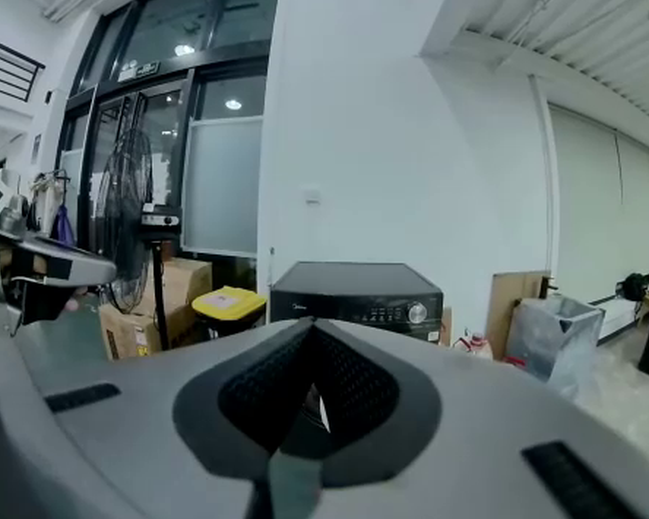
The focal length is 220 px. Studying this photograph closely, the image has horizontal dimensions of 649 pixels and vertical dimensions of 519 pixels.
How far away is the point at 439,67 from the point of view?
1215mm

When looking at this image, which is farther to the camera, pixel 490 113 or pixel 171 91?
pixel 171 91

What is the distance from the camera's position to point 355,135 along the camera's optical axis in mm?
1352

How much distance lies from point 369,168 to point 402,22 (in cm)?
138.0

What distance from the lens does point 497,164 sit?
1348 millimetres

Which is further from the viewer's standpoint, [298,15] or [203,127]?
[203,127]

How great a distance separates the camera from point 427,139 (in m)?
1.34

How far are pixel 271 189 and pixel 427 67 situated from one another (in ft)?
5.06

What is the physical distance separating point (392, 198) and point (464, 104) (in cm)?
97.2

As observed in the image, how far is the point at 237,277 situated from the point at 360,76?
1.99m

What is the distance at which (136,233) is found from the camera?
682 mm

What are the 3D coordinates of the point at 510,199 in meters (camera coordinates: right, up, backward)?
(1.457, 0.398, -1.394)

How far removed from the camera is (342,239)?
148.6 centimetres

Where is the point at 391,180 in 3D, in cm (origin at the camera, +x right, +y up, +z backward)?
(45.8, 52.3, -140.3)

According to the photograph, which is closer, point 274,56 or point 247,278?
point 274,56

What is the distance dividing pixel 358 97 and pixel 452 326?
1.84 m

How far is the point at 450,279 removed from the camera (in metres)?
1.52

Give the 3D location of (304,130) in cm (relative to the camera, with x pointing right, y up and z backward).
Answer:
(-13.4, 88.6, -135.7)

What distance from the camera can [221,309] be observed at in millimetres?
1250

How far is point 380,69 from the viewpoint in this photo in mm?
1243

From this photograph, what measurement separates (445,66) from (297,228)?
1.74 meters
